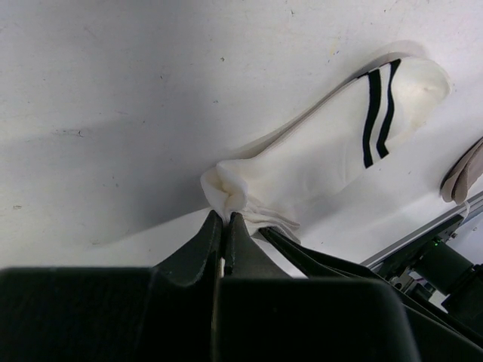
- When the white sock at column 378, row 111 is moved over to the grey fabric sock at column 463, row 175, does it end up farther from the camera or closer to it? Return JSON.
- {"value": "farther"}
- Is the grey fabric sock at column 463, row 175 currently positioned left of the claw? Return JSON.
- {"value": false}
- Which way, right or left, should the white sock at column 378, row 111 be shifted to be centred horizontally in the image? Return JSON.
- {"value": "left"}
- To place the white sock at column 378, row 111 at the grey fabric sock at column 463, row 175, would a person move it down or up in the picture? Return JSON.
- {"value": "down"}
